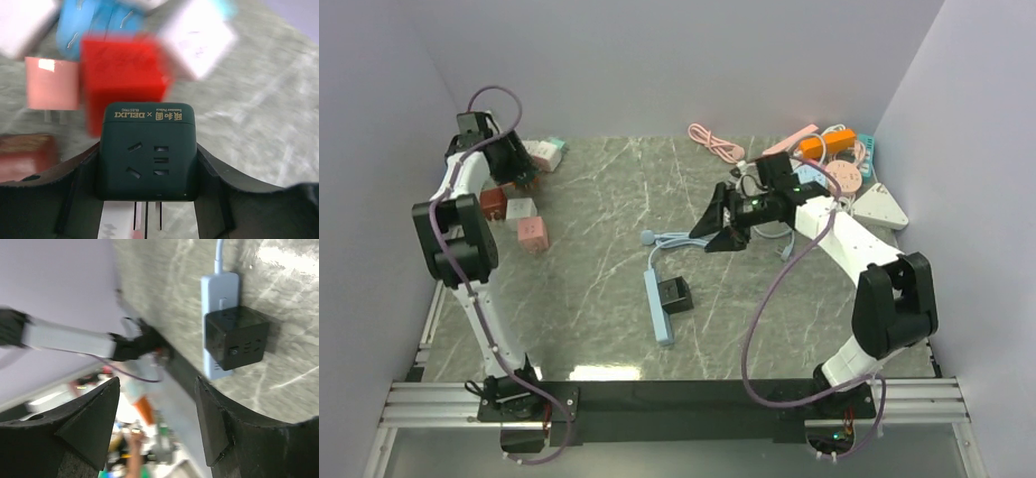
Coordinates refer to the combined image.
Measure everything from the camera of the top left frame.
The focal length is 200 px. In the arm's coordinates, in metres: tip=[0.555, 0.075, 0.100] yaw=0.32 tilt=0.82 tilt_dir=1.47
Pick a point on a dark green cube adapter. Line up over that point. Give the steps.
Dark green cube adapter: pixel (147, 149)
Going straight down, the gripper lands at: (150, 144)
Offset right in the image ≈ -0.016 m
Offset up in the image ≈ 0.008 m, ignoring height (the point only appears below the landing spot because of the viewpoint)
Image right, in the arm's axes = (cos(yaw), sin(yaw)) = (cos(0.32), sin(0.32)) = (0.949, 0.315)
Image up, in the arm's axes = (-sin(yaw), cos(yaw)) = (-0.315, 0.949)
Move = offset right × image right + offset up × image up = -0.016 × (0.949, 0.315) + 0.008 × (-0.315, 0.949) = (-0.018, 0.003) m
New position = tip + move = (0.555, 0.075) + (-0.018, 0.003) = (0.537, 0.078) m
Length of the move = √((-0.018)² + 0.003²) = 0.018 m
Lined up before the move (within 0.02 m)? 0.018 < 0.02, so yes
